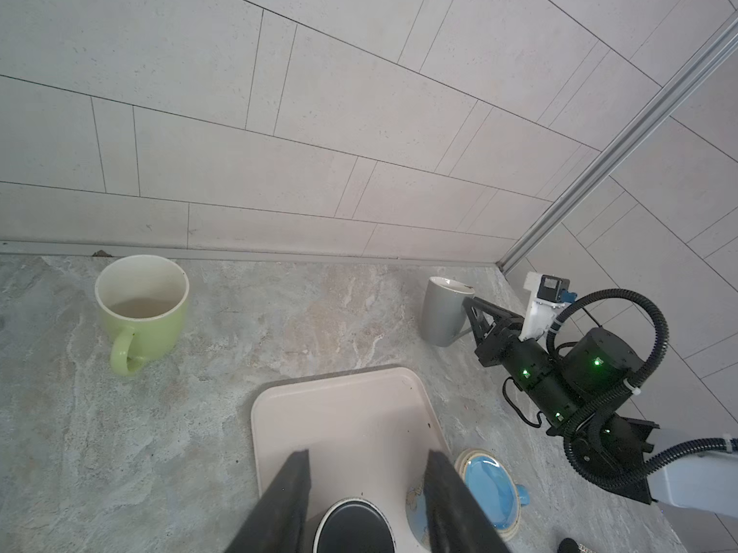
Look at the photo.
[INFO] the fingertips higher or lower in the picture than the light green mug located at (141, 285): lower
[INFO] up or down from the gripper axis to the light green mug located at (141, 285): down
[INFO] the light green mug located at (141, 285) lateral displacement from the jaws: left: 26 cm
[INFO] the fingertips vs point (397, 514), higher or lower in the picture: higher
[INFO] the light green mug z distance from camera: 38 cm
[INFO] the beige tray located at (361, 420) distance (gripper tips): 39 cm
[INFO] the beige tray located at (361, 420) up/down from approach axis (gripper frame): down: 28 cm
